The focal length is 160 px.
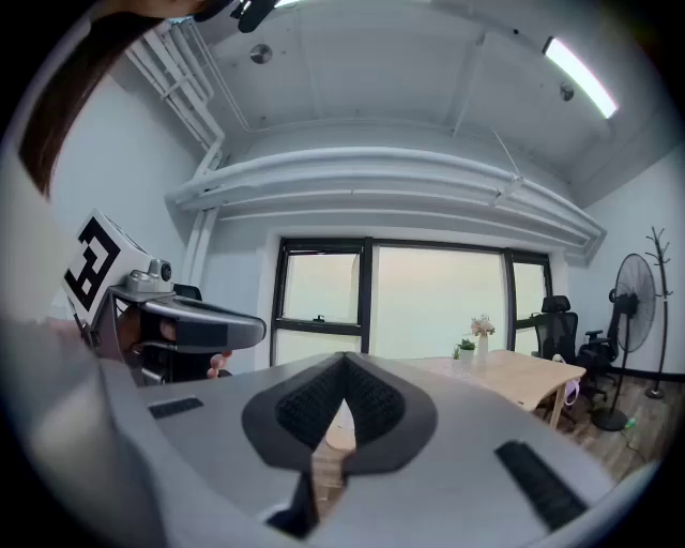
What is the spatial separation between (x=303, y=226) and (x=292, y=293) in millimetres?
716

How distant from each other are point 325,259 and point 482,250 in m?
1.79

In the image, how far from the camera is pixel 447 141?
1354 mm

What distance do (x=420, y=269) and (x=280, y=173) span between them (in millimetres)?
1536

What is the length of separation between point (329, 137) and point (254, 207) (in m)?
1.10

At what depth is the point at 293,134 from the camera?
4.961 feet

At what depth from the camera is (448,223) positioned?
1308 mm

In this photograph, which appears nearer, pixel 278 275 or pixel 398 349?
pixel 398 349

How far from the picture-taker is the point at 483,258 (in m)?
1.57

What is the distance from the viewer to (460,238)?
1.42m

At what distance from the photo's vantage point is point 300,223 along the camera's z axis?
55.76 inches

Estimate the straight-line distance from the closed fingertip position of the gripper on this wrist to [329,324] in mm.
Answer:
1490

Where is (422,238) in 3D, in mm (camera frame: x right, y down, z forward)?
(764, -374, 1533)

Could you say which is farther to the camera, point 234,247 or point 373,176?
point 234,247

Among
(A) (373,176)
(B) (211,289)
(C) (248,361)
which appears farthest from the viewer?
(B) (211,289)

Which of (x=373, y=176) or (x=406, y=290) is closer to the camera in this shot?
(x=373, y=176)

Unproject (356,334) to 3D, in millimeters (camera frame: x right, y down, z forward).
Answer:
(96, 561, 1473)

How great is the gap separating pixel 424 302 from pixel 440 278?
313 mm

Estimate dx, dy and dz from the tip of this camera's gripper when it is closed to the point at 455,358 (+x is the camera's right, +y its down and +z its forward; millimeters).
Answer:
(728, 499, 782)

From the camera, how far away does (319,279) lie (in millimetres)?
1664

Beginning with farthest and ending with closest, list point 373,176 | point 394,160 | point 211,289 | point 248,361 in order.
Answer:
point 211,289, point 248,361, point 373,176, point 394,160

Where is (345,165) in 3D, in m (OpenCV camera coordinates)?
(-0.011, -0.724, 0.948)

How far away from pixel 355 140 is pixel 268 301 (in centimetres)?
187.3

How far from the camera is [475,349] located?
0.90m

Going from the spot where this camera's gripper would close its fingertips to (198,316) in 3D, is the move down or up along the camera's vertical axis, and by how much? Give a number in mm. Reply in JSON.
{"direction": "up", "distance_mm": 24}

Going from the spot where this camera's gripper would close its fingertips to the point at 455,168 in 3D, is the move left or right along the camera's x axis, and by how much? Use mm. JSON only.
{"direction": "right", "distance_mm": 734}

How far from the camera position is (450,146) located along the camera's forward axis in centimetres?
134.3
